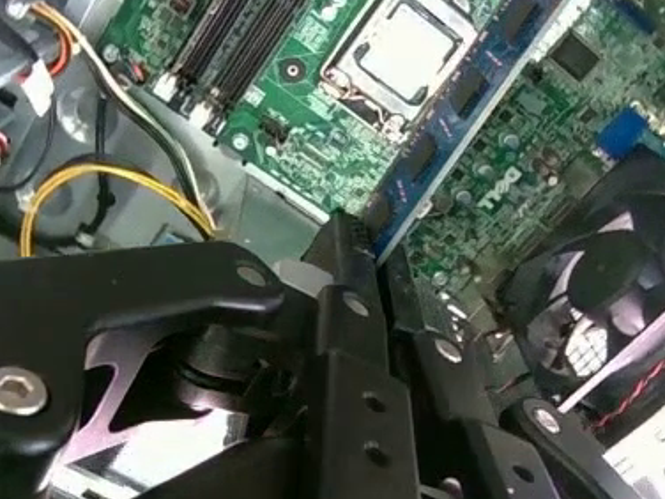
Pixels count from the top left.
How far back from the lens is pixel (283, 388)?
11.3 cm

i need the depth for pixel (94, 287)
9.5 cm

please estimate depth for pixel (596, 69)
34.5 cm

